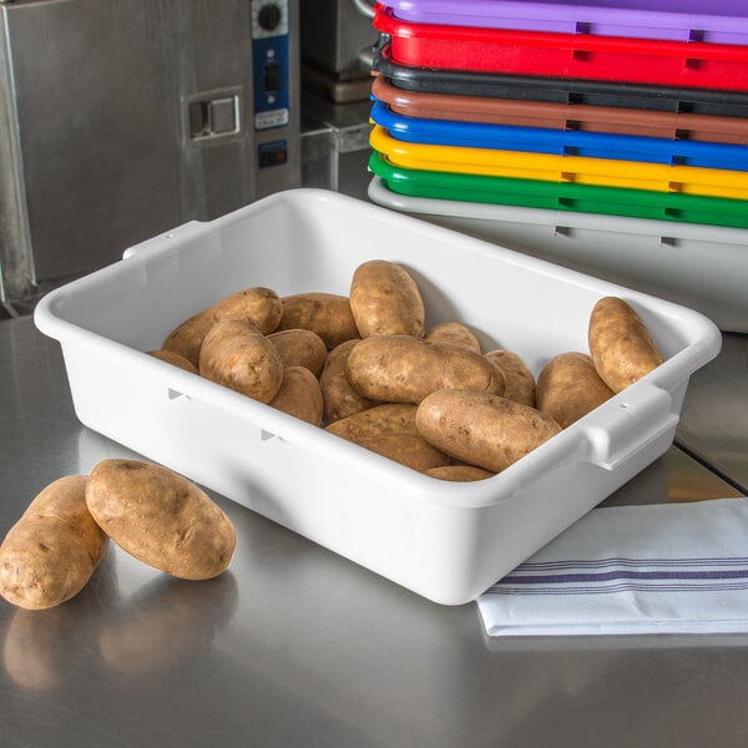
larger by longest dimension, the potato at [417, 369] vs the pile of potatoes at [407, 372]: the pile of potatoes
distance the potato at [417, 369] to the white plastic bus tub at [324, 463]: 0.17 m
the white plastic bus tub at [324, 463] depth from viewpoint: 1.36 m
